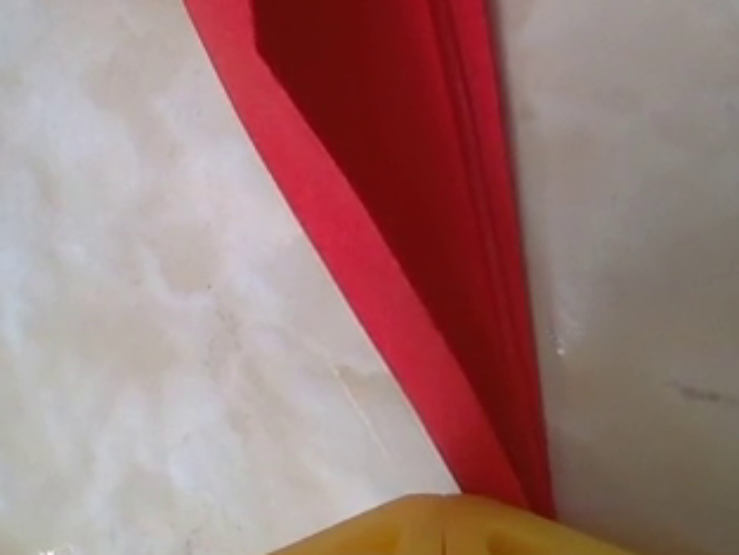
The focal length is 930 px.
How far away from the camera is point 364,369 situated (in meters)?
0.10

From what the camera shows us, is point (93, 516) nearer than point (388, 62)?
No

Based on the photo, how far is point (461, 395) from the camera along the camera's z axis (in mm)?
89

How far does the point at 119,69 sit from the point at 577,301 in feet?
0.21

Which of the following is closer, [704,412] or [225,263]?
[704,412]

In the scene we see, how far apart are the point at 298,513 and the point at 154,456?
0.03 metres

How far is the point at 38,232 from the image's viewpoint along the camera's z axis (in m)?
0.14

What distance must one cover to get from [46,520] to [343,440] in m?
0.07

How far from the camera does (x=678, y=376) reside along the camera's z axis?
0.254 feet

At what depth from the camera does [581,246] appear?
0.08 meters

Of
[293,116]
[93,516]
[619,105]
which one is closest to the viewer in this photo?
[619,105]

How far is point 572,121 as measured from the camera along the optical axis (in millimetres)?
77

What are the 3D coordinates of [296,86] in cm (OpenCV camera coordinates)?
(-0.7, -1.9, 9.2)

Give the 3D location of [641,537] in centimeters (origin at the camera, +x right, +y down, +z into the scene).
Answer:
(2.4, 2.3, 8.4)

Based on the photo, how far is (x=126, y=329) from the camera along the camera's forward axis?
5.06 inches

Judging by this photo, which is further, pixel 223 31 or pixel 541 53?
pixel 223 31

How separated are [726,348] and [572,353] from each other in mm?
14

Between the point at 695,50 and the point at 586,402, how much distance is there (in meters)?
0.03

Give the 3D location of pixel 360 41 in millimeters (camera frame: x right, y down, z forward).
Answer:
(-1, -22, 86)

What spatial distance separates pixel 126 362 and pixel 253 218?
36mm

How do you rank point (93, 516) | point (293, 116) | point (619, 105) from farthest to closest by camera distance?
point (93, 516), point (293, 116), point (619, 105)

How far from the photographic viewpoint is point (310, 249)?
10.2 cm

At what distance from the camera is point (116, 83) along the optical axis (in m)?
0.12
